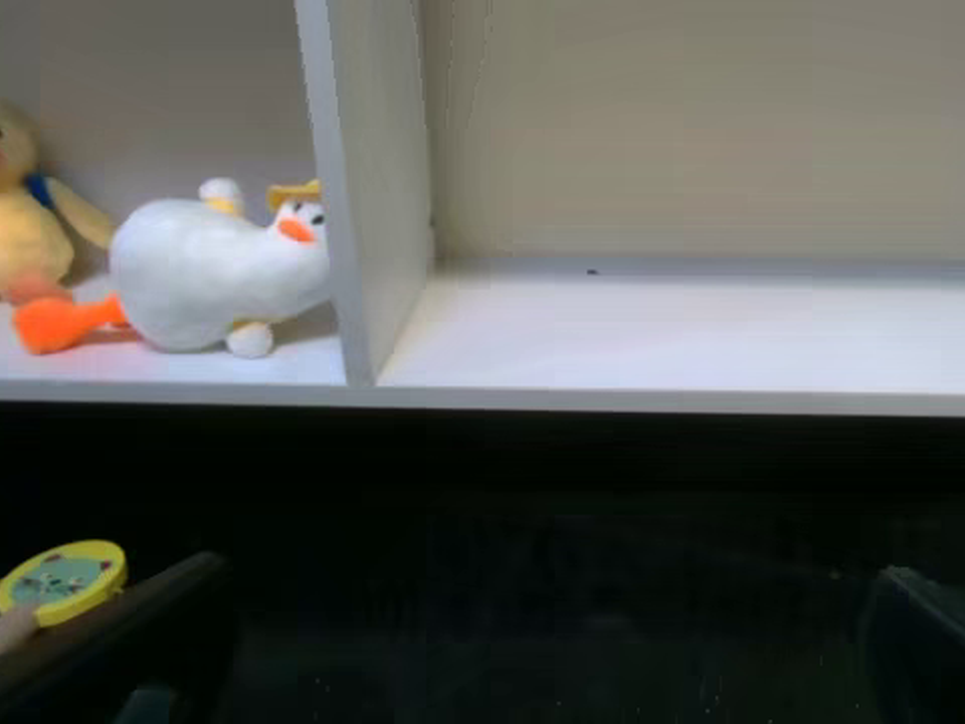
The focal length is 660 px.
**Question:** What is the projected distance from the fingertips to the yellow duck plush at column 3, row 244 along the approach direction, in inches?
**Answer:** 10.7 inches

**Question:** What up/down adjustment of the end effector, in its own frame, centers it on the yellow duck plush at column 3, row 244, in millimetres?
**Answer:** down by 37 millimetres

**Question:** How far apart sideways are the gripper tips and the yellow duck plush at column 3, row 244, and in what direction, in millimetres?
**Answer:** left by 308 millimetres

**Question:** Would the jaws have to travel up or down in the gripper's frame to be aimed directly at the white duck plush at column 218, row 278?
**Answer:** down

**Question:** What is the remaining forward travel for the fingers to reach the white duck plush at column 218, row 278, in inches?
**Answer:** 8.2 inches

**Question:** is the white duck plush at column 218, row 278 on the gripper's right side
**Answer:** no

